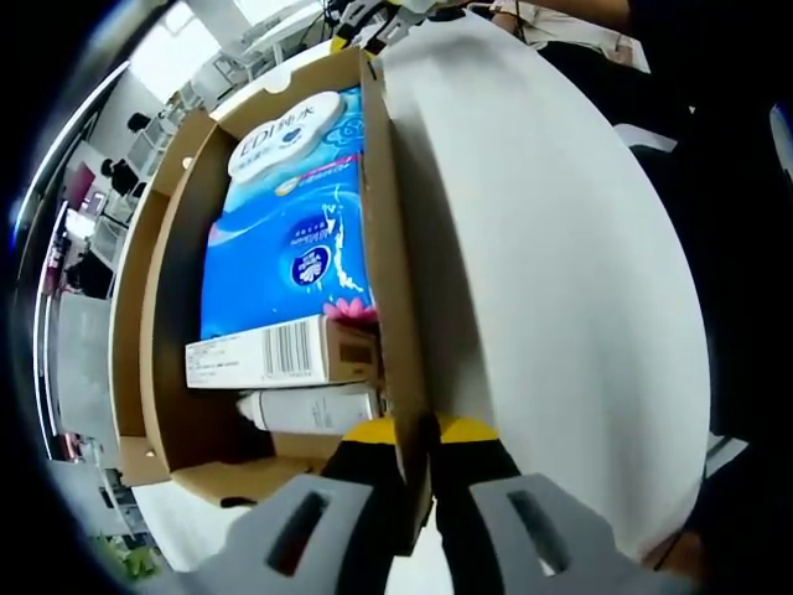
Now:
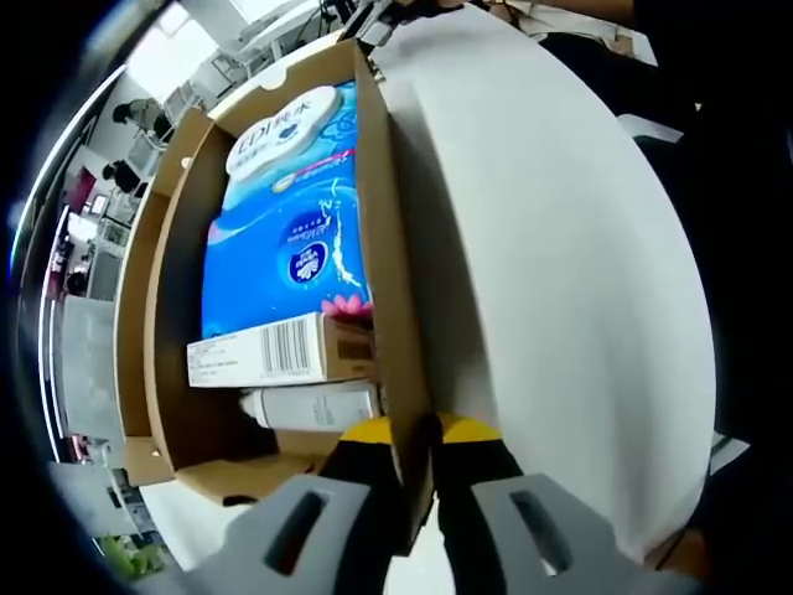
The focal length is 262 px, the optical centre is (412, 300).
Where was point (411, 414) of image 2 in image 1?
[413, 415]
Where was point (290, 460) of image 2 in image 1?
[287, 462]
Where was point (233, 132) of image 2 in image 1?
[236, 134]
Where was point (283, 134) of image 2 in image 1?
[286, 138]
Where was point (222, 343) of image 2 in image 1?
[222, 344]
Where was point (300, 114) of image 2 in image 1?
[304, 119]
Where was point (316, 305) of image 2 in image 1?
[318, 308]
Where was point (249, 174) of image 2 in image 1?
[252, 176]
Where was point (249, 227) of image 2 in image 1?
[251, 229]
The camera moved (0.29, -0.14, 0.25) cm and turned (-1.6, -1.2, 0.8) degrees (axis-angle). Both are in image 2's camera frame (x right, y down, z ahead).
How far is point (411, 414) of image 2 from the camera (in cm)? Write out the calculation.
In image 1: (413, 415)
Lens distortion: too large to triangulate
Depth by eye ≈ 9.2 cm
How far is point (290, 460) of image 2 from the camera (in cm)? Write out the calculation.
In image 1: (287, 462)
Lens distortion: too large to triangulate
Depth by eye ≈ 13.8 cm
